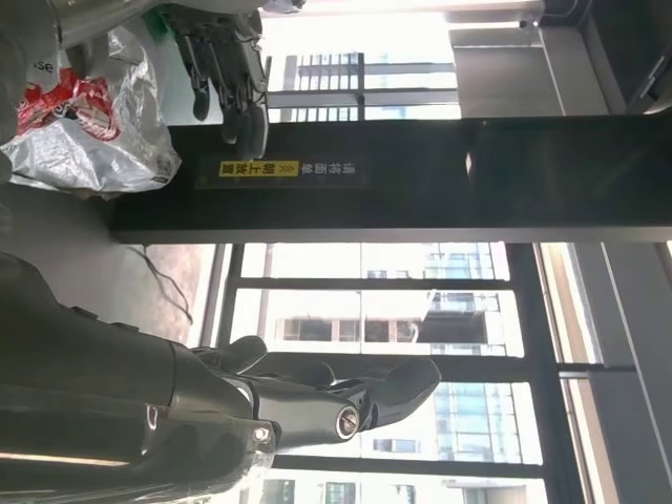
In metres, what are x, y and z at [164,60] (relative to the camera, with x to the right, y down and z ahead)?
(-0.258, -0.289, 0.671)

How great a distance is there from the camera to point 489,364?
10.408ft

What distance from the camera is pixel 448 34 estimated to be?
4002mm

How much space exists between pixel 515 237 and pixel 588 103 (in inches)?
136.75

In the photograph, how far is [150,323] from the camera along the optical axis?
67.6 cm

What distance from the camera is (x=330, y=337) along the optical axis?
11.575ft

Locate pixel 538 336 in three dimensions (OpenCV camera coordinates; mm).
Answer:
(1392, 584, 3152)

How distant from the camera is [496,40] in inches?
152.11

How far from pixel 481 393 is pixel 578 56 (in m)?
2.691

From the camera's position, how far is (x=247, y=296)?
3.748m

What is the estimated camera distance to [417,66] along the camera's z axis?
160.10 inches

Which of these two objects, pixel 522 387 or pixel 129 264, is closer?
pixel 129 264

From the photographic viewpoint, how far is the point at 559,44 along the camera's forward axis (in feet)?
12.048

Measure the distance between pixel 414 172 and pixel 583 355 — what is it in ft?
9.800

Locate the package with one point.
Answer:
(90, 122)

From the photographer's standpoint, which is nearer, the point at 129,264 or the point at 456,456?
the point at 129,264

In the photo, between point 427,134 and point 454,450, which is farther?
point 454,450

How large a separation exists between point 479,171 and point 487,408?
291.0 cm
